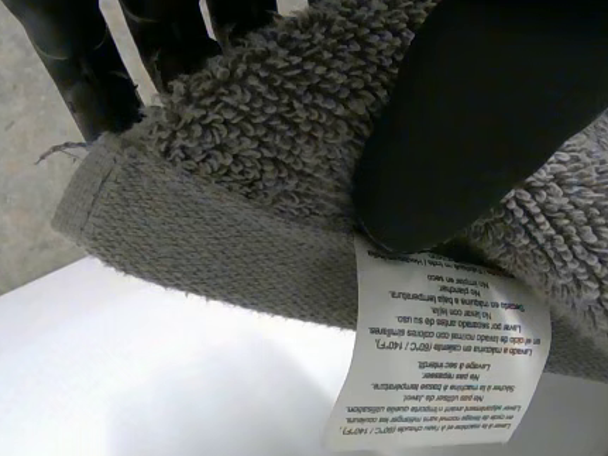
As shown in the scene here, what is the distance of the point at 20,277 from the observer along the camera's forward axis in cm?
57.9

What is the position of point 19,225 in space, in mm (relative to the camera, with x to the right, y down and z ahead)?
(-290, -3, 569)

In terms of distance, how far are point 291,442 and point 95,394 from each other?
15.6 cm

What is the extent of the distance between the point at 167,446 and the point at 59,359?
0.16 m

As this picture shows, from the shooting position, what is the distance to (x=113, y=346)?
41.9 cm

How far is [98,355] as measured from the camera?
41.4cm

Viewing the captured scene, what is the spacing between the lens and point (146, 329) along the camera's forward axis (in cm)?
43.0

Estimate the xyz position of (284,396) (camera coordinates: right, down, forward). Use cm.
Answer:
(-1.1, 9.7, 31.9)

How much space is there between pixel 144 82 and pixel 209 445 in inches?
16.16

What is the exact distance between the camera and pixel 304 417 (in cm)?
29.9

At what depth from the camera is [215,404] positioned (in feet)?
1.08

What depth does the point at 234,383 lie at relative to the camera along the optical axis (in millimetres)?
343

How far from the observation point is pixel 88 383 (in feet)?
1.26

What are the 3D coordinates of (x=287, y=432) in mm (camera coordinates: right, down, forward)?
(-9, 108, 292)

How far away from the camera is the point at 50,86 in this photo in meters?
0.55
